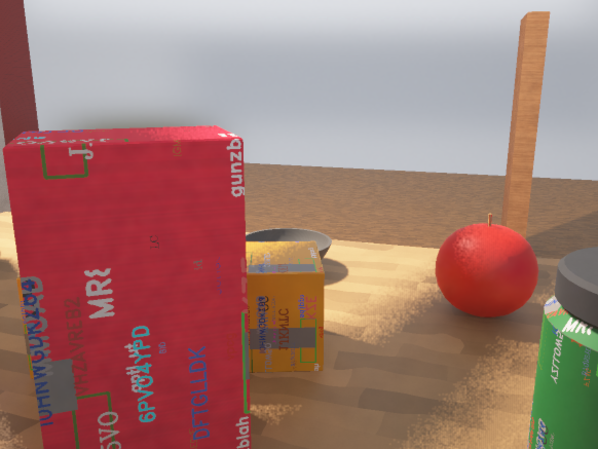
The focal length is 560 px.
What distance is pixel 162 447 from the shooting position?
0.269 meters

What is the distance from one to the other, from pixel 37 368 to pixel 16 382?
0.143 m

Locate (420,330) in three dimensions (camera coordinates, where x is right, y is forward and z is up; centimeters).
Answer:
(9.3, 43.1, -8.1)

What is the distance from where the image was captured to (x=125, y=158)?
23.1cm

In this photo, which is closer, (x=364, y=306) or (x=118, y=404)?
(x=118, y=404)

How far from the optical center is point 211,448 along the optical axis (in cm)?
27.8

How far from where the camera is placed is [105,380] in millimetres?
252

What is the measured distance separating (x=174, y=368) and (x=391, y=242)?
8.658ft

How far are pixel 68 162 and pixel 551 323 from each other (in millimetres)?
195

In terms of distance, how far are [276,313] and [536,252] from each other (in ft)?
8.568

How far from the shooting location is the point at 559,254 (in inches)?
105.12

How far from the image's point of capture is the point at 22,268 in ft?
0.749

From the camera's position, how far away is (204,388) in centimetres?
26.9

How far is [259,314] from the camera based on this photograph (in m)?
0.360

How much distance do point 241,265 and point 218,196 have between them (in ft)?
0.113

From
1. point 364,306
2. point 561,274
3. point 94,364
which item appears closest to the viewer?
point 561,274

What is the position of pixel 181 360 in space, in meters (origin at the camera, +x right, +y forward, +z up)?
(-0.054, 0.261, -0.063)

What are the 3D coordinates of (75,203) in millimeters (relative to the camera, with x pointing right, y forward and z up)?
(-91, 229, 8)

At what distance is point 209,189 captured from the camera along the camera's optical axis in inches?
9.65

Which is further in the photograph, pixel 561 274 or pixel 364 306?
pixel 364 306

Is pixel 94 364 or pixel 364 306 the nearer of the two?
pixel 94 364

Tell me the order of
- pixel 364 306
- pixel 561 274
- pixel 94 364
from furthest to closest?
pixel 364 306, pixel 94 364, pixel 561 274

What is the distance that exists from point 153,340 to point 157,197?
0.216 ft
